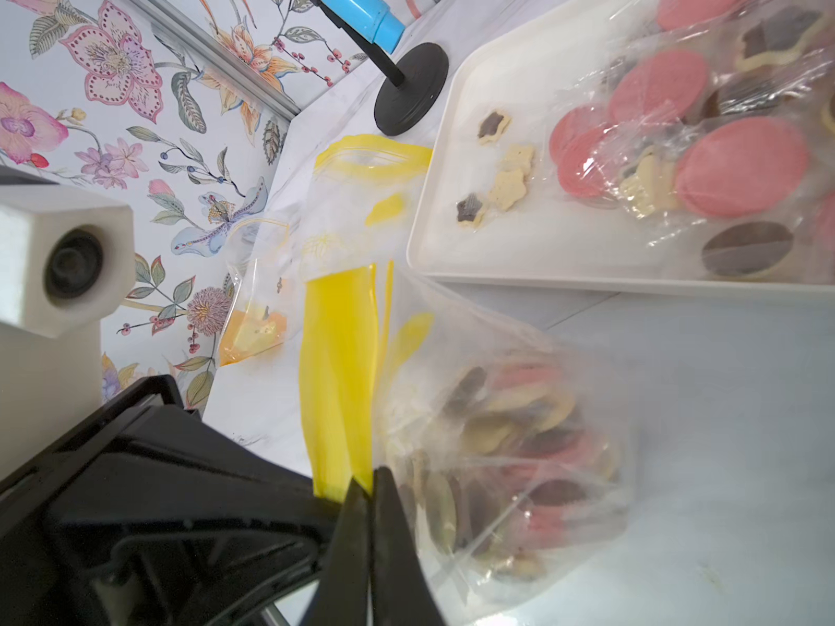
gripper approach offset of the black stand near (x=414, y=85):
16.8 inches
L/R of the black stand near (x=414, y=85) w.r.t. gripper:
right
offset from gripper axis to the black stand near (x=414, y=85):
right 2.2 inches; up 4.5 inches
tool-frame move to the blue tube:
right 0.4 inches; up 5.9 inches; forward 12.9 inches
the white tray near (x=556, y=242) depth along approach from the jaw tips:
7.0 inches
